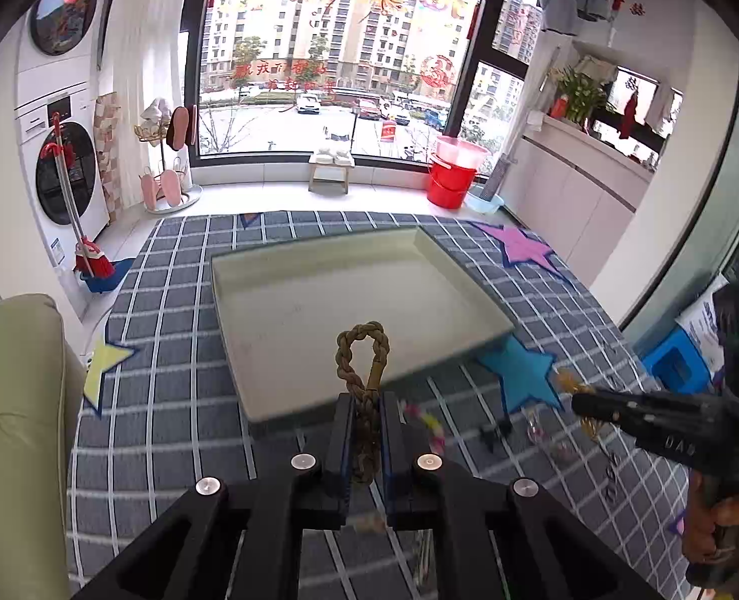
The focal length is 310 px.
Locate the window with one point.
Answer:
[334,64]

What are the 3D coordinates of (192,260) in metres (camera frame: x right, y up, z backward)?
(-0.228, 0.055, -0.353)

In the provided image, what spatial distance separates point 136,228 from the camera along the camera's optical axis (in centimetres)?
131.1

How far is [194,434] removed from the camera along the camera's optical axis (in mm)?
201

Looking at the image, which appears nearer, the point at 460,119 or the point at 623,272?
the point at 623,272

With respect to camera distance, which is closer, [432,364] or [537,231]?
[432,364]

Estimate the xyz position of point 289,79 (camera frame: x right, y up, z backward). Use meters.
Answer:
(-0.490, 1.385, -1.522)

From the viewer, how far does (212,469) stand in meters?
0.18

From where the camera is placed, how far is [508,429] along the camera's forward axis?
255 mm

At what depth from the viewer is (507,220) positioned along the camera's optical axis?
81.15 inches

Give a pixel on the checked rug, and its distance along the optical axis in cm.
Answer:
[164, 380], 22.8 cm

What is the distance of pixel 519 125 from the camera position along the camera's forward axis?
69.97 inches

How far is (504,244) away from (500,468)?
0.43m

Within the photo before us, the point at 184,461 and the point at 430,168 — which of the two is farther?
the point at 430,168

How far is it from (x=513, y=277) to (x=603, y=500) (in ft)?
1.15

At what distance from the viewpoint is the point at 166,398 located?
21.7cm

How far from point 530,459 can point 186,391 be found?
320 mm

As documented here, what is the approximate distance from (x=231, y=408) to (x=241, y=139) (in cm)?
202.1

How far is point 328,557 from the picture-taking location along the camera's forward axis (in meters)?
0.15
